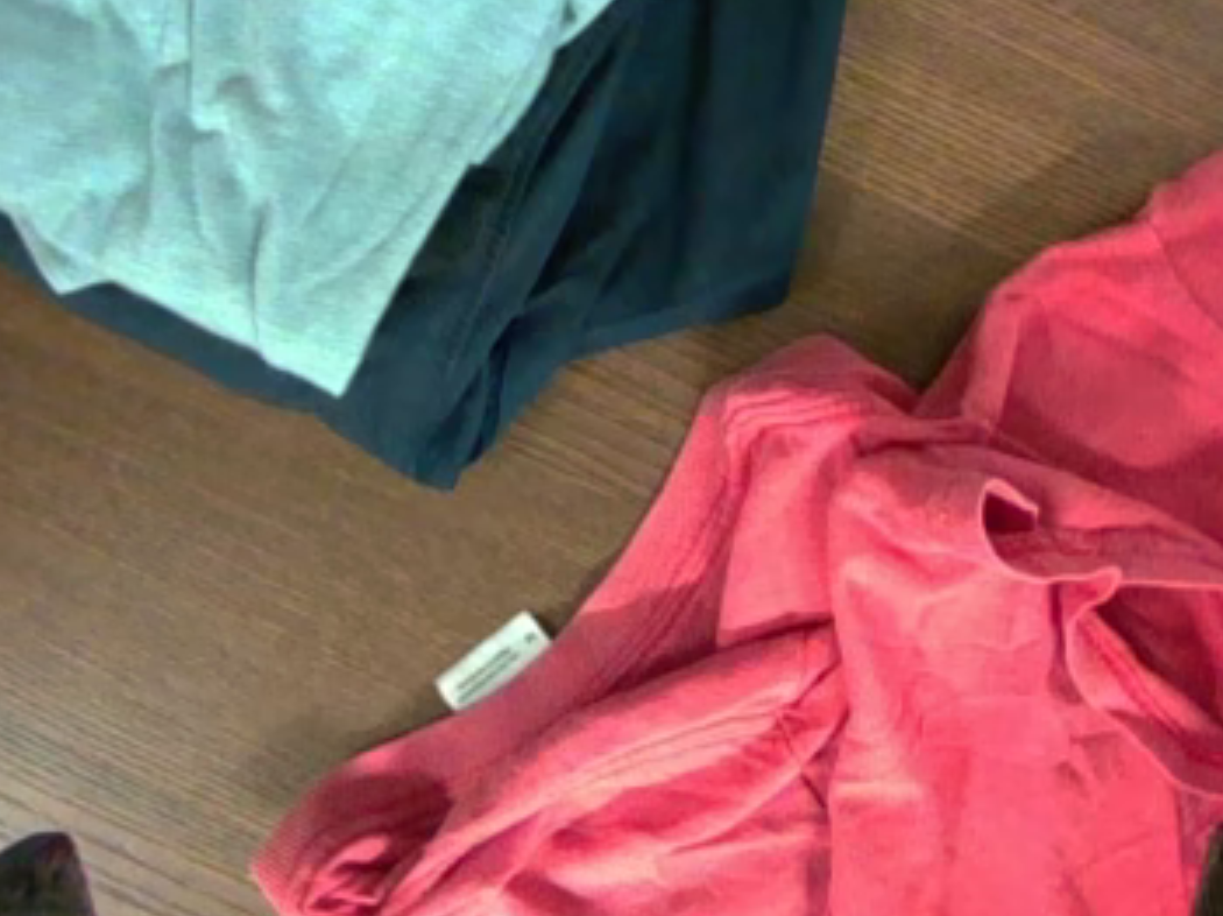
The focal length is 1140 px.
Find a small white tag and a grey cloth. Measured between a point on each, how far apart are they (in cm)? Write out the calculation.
Small white tag: at (515, 645), depth ≈ 31.4 cm
Grey cloth: at (204, 54), depth ≈ 23.8 cm
Gap across the image ≈ 14.6 cm
Depth gap = 31.4 - 23.8 = 7.6 cm
Straight-line distance = √(gap across the image² + depth gap²) = √(14.6² + 7.6²) = 16.5 cm
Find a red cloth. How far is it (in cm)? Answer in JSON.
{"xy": [784, 858], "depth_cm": 30.6}
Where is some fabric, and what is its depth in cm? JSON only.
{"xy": [616, 239], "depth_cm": 28.6}
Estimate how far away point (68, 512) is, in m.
0.317
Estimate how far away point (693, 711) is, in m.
0.293
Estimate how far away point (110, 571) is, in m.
0.318
